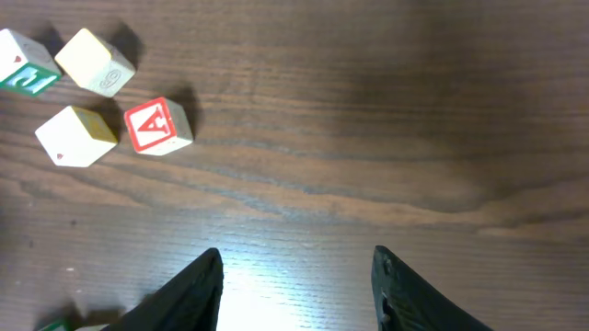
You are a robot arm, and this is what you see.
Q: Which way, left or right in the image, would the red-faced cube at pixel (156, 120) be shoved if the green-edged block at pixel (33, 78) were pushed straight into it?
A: right
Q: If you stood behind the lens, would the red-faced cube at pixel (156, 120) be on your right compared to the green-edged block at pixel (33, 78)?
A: yes
